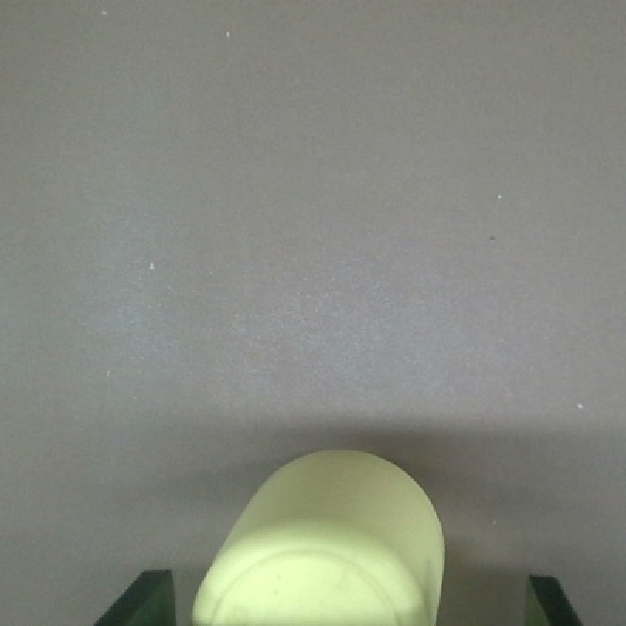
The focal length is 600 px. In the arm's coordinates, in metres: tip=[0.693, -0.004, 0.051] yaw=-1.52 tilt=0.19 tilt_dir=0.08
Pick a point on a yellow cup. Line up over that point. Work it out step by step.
Yellow cup: pixel (317, 602)
Where the gripper would land: (355, 591)
Gap right in the picture ≈ -0.007 m
Gap up in the picture ≈ 0.005 m
Picture right, in the arm's axes = (cos(yaw), sin(yaw)) = (cos(-1.52), sin(-1.52)) = (0.051, -0.999)
Picture up, in the arm's axes = (-sin(yaw), cos(yaw)) = (0.999, 0.051)
Move = gap right × picture right + gap up × picture up = -0.007 × (0.051, -0.999) + 0.005 × (0.999, 0.051) = (0.005, 0.007) m
New position = tip + move = (0.693, -0.004) + (0.005, 0.007) = (0.698, 0.003) m
Length of the move = √(0.005² + 0.007²) = 0.009 m
Lined up before the move (within 0.02 m)? 0.009 < 0.02, so yes
